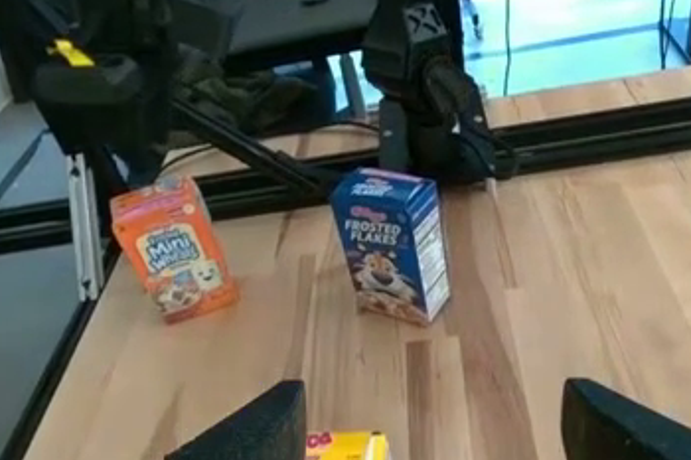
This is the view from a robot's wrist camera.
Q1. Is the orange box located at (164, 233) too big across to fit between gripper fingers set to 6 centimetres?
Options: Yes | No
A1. Yes

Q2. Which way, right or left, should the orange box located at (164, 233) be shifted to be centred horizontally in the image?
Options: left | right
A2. right

